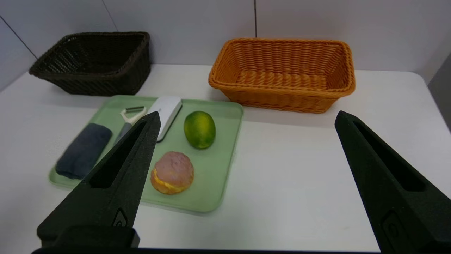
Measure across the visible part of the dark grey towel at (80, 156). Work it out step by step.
Actual size ≈ 12.2 cm
Endpoints: (66, 176), (103, 126)
Apparent size = √((103 − 66)² + (176 − 126)²) = 62 px
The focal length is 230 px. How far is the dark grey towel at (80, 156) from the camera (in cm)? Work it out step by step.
Depth = focal length × actual size ÷ apparent size = 230 × 12.2 ÷ 62 = 45.3 cm
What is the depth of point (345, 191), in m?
0.380
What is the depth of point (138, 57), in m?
0.580
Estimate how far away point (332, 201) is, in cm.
37.2
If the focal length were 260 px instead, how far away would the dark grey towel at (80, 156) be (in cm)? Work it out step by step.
Depth = focal length × actual size ÷ apparent size = 260 × 12.2 ÷ 62 = 51.2 cm
